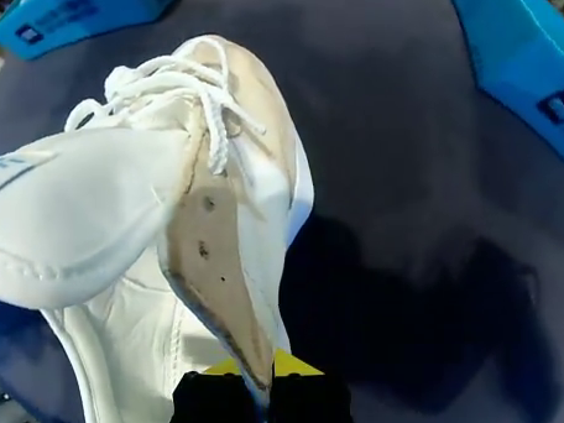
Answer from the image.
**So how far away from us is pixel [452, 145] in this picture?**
21.8 cm

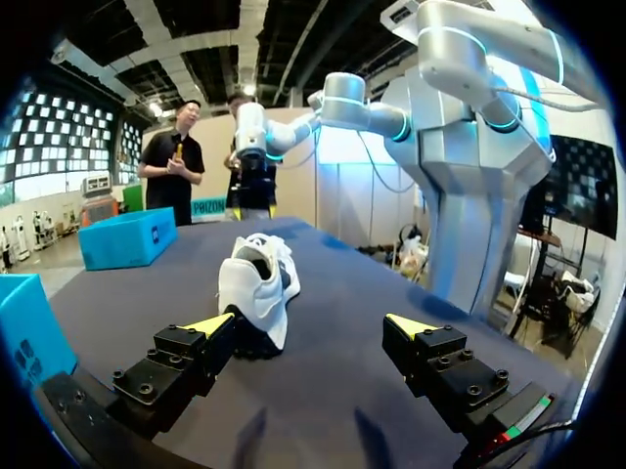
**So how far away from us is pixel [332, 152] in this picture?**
202.5 cm

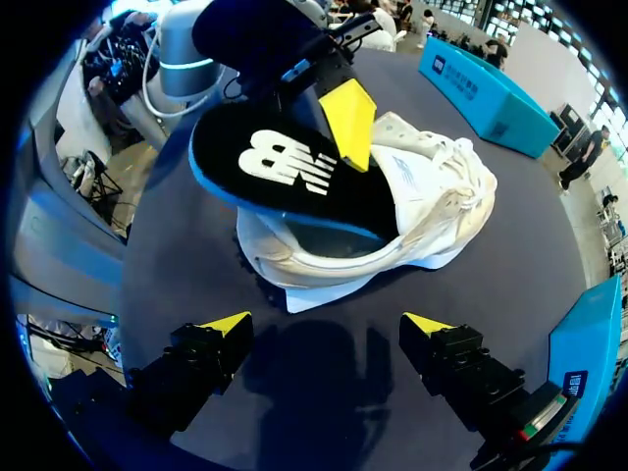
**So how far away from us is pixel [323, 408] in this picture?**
14.4 cm

